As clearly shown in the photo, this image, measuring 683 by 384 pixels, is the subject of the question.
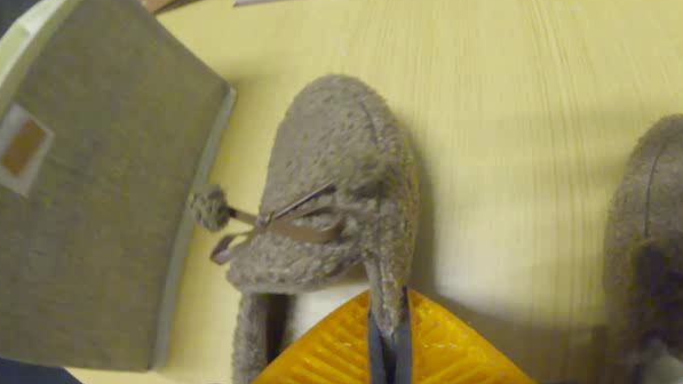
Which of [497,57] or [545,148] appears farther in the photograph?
[497,57]

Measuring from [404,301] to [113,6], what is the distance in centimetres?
24.7

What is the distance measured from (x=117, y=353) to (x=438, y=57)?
1.134ft

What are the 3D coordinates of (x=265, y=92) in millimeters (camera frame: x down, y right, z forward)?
(-94, -65, 300)

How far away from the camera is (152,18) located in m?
0.21

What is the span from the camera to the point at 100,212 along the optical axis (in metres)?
0.20

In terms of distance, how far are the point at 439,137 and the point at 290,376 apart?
0.18 meters

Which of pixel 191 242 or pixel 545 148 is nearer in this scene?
pixel 545 148

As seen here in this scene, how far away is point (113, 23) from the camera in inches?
7.14

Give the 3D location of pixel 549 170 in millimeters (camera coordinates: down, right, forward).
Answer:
(-12, 121, 196)

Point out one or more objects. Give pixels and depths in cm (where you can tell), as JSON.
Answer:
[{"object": "open storage box", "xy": [65, 184]}, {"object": "wooden table", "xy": [545, 58], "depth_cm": 22.3}]

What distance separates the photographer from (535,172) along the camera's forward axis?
19.9 cm

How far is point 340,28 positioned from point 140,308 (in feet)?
1.01

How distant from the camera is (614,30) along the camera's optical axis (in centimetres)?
21.0

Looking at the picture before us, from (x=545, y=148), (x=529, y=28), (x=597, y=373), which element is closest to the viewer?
(x=597, y=373)

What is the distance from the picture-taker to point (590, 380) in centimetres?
14.3

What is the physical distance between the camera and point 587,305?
161 mm

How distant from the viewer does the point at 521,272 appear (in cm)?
18.3
